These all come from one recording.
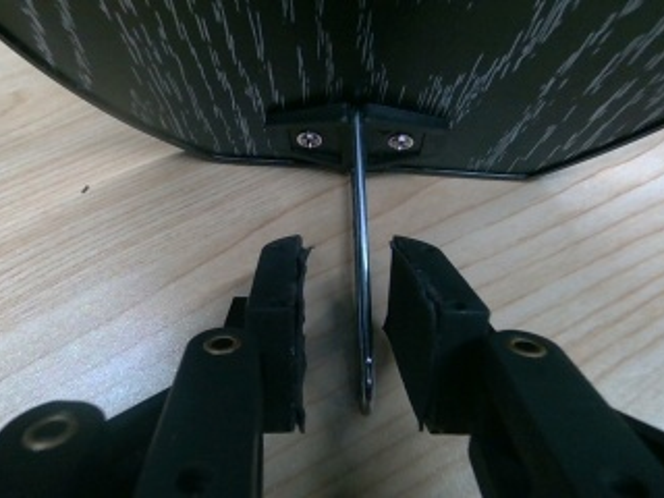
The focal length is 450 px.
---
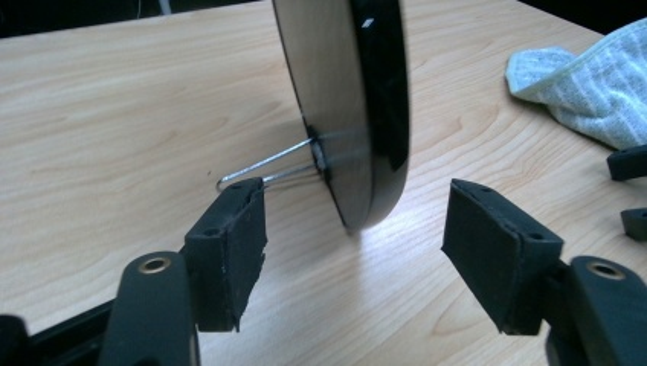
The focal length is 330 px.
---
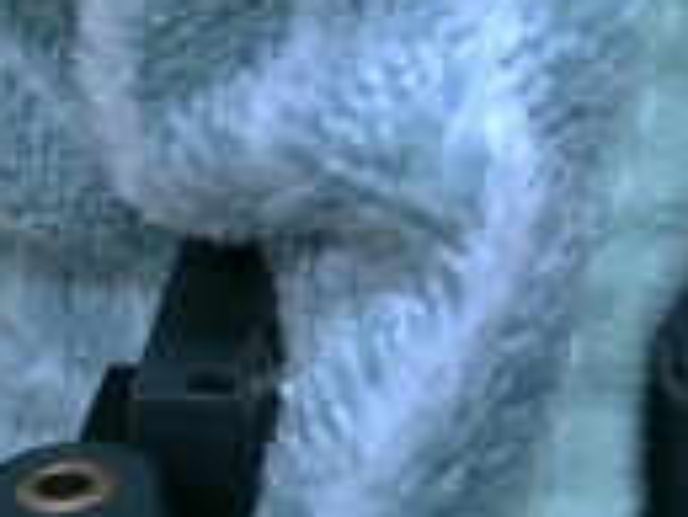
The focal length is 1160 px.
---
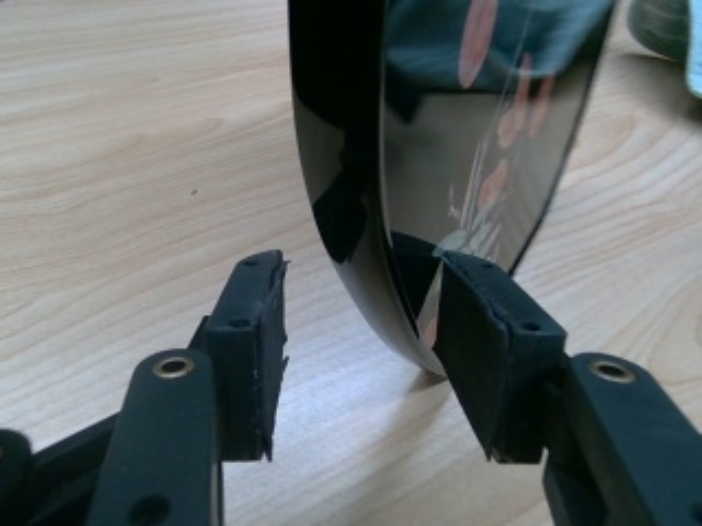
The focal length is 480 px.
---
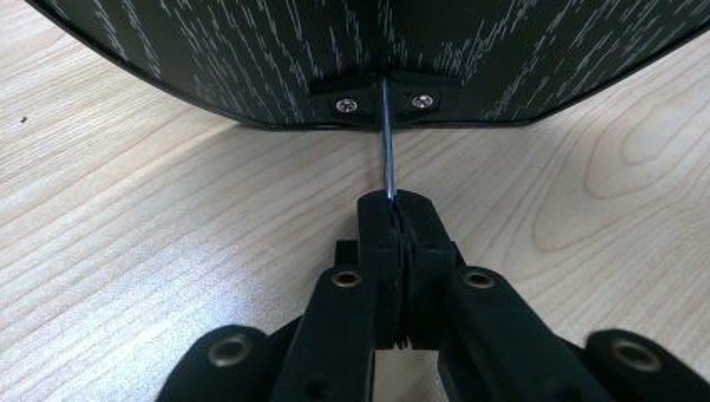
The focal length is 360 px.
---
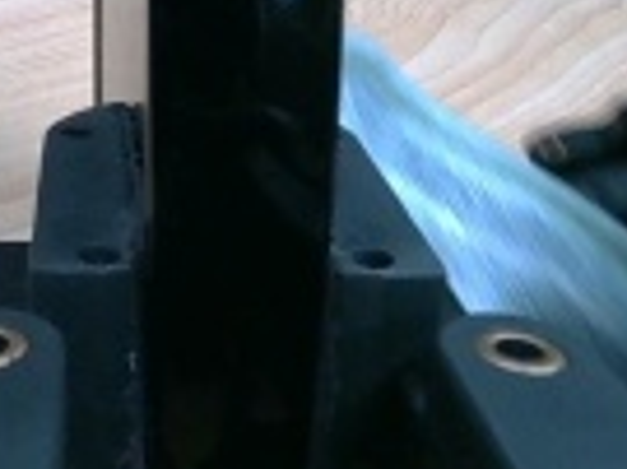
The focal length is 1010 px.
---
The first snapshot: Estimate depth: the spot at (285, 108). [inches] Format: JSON {"estimate_in": 3.7}
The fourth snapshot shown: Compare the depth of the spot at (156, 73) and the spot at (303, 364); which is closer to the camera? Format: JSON {"estimate": "spot at (303, 364)"}
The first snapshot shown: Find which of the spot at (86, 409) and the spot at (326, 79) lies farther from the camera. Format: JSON {"estimate": "spot at (326, 79)"}
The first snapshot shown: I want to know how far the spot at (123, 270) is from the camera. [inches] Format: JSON {"estimate_in": 4.7}
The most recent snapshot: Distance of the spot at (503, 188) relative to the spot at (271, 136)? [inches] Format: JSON {"estimate_in": 5.0}
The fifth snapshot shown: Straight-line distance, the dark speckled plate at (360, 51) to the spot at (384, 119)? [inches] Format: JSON {"estimate_in": 0.7}
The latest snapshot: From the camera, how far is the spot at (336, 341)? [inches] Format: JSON {"estimate_in": 3.2}
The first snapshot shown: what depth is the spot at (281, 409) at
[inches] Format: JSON {"estimate_in": 3.0}
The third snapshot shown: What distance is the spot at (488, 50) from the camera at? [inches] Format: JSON {"estimate_in": 3.1}
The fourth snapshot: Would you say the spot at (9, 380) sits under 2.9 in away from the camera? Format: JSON {"estimate": false}
